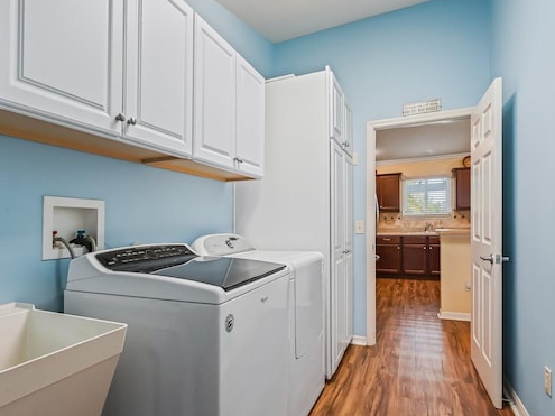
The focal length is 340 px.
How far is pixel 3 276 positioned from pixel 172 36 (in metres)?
1.13

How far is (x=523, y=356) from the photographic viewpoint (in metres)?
2.06

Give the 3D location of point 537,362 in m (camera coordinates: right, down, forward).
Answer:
(1.30, 0.78, 1.84)

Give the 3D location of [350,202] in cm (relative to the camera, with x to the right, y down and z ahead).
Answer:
(64, -5, 316)

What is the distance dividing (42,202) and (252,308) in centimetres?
87

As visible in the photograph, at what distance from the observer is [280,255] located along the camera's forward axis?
6.91 feet

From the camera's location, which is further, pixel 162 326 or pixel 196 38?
pixel 196 38

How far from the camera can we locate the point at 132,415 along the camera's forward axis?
1106mm

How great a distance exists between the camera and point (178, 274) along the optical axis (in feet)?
4.06

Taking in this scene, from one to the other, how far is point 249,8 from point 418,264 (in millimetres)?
5586

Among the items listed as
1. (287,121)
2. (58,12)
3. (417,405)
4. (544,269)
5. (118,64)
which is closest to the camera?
(58,12)

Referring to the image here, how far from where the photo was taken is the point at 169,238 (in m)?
1.88

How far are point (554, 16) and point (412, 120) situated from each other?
138 centimetres

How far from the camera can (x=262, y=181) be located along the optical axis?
8.48 ft

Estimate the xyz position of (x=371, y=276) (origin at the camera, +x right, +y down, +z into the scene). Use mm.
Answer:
(825, 613, 3136)

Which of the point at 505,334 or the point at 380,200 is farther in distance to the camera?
the point at 380,200

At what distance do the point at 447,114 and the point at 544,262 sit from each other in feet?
5.11

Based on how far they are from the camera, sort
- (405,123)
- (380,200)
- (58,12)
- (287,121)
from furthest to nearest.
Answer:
(380,200) > (405,123) > (287,121) > (58,12)

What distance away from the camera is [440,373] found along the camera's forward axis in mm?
2560

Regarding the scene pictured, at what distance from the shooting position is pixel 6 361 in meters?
0.94

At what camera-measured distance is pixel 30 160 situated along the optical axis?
3.83 feet

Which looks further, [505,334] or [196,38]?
[505,334]

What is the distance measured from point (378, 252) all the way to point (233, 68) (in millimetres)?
5899
